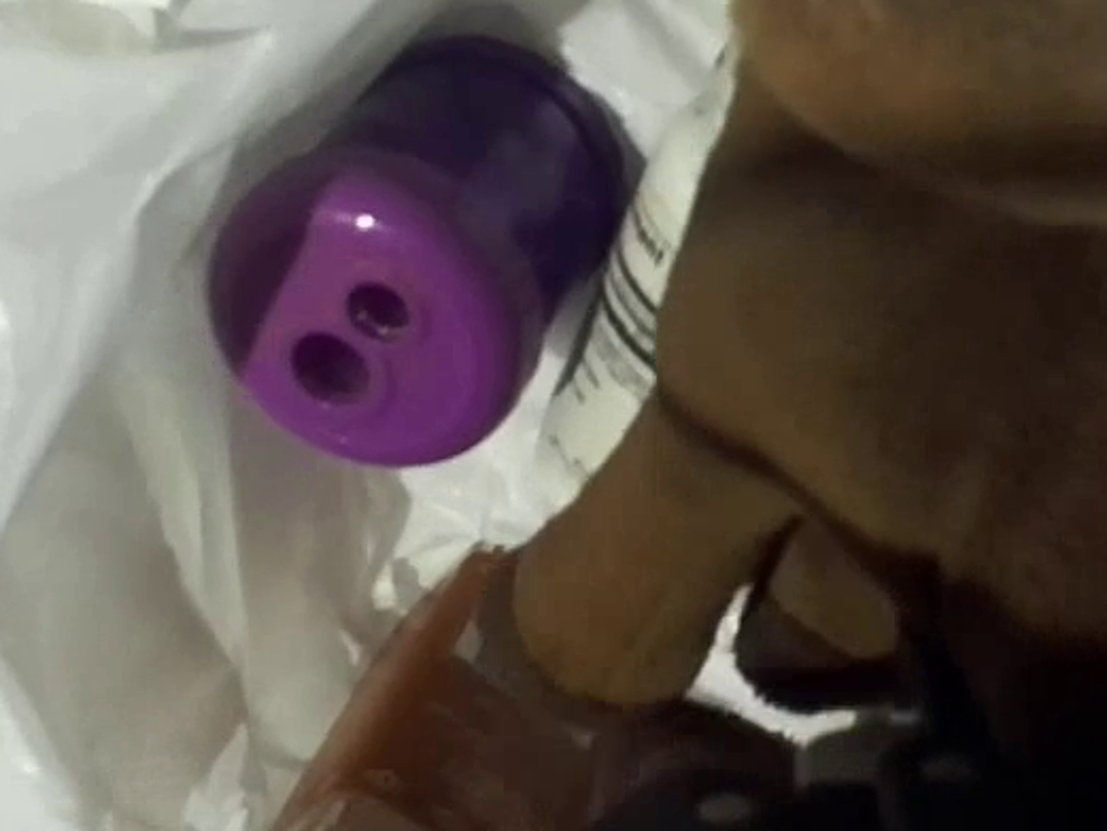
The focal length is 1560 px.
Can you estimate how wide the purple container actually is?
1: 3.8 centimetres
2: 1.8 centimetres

1

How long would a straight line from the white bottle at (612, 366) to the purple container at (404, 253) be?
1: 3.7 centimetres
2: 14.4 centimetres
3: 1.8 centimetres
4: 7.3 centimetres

1

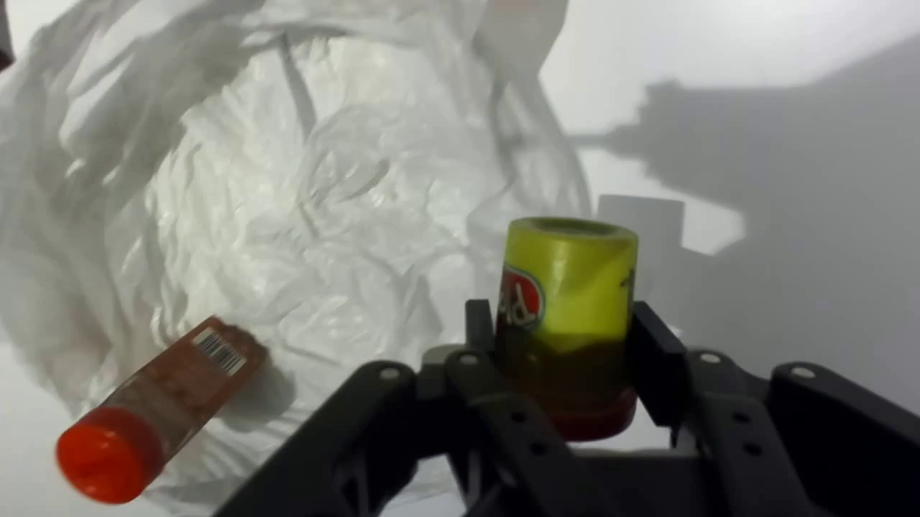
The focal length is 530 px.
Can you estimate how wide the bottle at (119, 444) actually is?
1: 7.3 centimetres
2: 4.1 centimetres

2

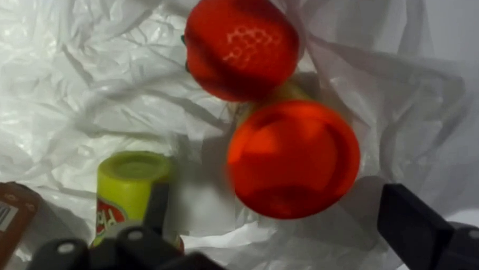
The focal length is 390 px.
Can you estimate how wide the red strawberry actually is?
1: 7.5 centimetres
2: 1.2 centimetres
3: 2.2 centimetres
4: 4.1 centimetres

4

